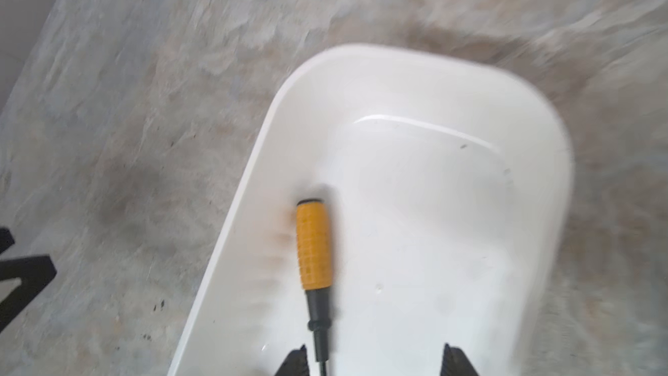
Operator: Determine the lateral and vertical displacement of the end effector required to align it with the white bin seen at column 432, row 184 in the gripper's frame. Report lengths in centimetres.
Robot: 3.7 centimetres right, then 2.9 centimetres down
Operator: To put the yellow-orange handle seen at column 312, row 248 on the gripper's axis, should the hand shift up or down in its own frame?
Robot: down
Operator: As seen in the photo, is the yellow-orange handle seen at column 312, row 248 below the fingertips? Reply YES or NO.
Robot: NO
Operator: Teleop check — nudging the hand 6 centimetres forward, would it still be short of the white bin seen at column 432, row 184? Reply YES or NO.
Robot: YES
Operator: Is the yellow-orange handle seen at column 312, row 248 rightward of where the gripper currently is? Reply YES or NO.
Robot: NO
